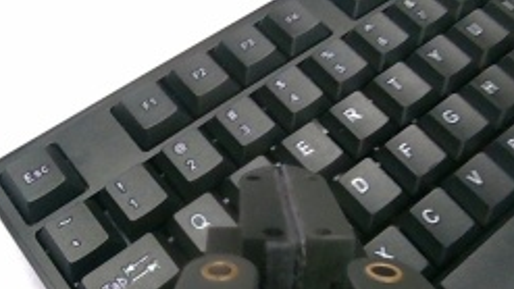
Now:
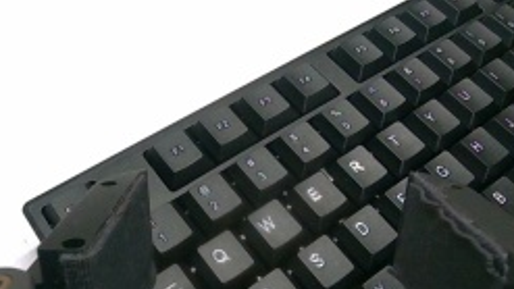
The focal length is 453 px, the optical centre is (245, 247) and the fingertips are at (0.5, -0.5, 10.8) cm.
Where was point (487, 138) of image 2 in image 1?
[502, 77]
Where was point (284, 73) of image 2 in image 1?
[267, 12]
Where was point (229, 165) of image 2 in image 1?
[208, 119]
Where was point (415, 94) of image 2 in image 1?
[418, 30]
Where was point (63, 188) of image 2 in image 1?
[20, 152]
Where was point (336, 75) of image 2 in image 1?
[327, 12]
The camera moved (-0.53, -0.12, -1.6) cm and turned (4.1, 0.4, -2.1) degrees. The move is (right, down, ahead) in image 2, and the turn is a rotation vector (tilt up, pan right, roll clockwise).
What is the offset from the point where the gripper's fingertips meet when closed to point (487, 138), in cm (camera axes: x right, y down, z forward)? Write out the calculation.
In image 1: (502, 77)
Lens distortion: small
Corrected for the turn = (502, 77) rotated by (-4.1, -0.4, 2.1) degrees = (497, 123)
Parallax in y = 123 - 138 = -15 px
Pixels from centre = 123 - 247 = -124 px
Depth = (focal length * move down - pixels from centre * move ahead) / parallax = (453 * (-0.12) - (-124) * (-1.6)) / (-15) = (-54.36 - 198.4) / (-15) = -252.76 / (-15) = 16.9 cm
Right of the camera = (x - centre x) * depth / focal length = (487 - 245) * 16.9 / 453 = 9.0 cm
Down from the camera = (y - centre y) * depth / focal length = (138 - 247) * 16.9 / 453 = -4.1 cm
From the fingertips = (right, down, depth) - fingertips = (9.0, -4.1, 16.9) - (0.5, -0.5, 10.8) = (8.5, -3.6, 6.1) cm
Between the fingers? no
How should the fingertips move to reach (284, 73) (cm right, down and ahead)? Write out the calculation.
In image 1: (267, 12)
Lens distortion: small
Corrected for the turn = (267, 12) rotated by (-4.1, -0.4, 2.1) degrees = (271, 53)
Parallax in y = 53 - 73 = -20 px
Pixels from centre = 53 - 247 = -194 px
Depth = (focal length * move down - pixels from centre * move ahead) / parallax = (453 * (-0.12) - (-194) * (-1.6)) / (-20) = (-54.36 - 310.4) / (-20) = -364.76 / (-20) = 18.2 cm
Right of the camera = (x - centre x) * depth / focal length = (284 - 245) * 18.2 / 453 = 1.6 cm
Down from the camera = (y - centre y) * depth / focal length = (73 - 247) * 18.2 / 453 = -7.0 cm
From the fingertips = (right, down, depth) - fingertips = (1.6, -7.0, 18.2) - (0.5, -0.5, 10.8) = (1.1, -6.5, 7.4) cm
Between the fingers? no
